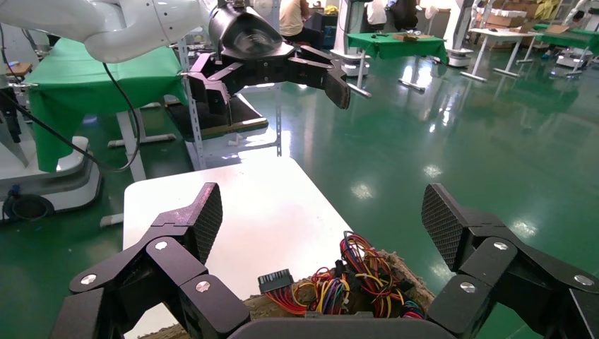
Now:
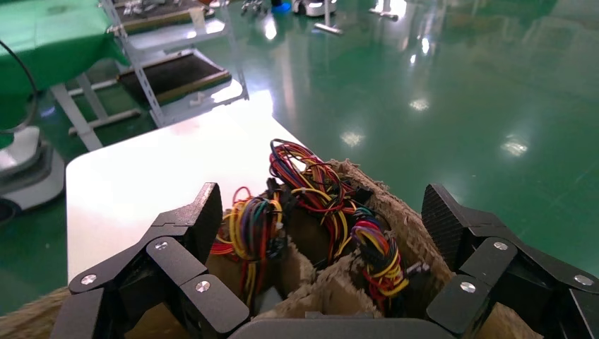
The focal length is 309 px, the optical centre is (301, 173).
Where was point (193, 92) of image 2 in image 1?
[232, 132]
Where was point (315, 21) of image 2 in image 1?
[348, 81]
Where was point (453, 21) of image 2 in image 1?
[474, 101]
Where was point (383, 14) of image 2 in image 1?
[411, 85]
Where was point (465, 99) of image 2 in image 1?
[480, 178]
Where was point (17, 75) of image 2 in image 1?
[95, 100]
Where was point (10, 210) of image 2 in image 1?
[44, 209]
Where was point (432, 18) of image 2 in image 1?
[455, 95]
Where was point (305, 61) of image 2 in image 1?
[333, 114]
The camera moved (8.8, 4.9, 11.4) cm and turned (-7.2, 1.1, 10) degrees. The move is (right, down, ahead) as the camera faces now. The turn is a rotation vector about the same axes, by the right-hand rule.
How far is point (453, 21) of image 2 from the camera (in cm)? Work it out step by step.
Same point in image 1: (474, 101)
Lens distortion: small
Corrected for the turn = (474, 101) rotated by (7.2, -1.1, -10) degrees = (455, 30)
Parallax in y = 30 - 21 = 9 px, too small to triangulate
Depth ≈ 366.6 cm
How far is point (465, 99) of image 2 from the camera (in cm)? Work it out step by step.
Same point in image 1: (480, 178)
Lens distortion: small
Corrected for the turn = (480, 178) rotated by (7.2, -1.1, -10) degrees = (469, 109)
Parallax in y = 109 - 99 = 10 px
Pixels from centre = 109 - 173 = -64 px
Depth = (focal length × move down - pixels from centre × move ahead) / parallax = (309 × 4.9 - (-64) × 11.4) / 10 = (1514.1 - (-729.6)) / 10 = 2243.7 / 10 = 224.4 cm
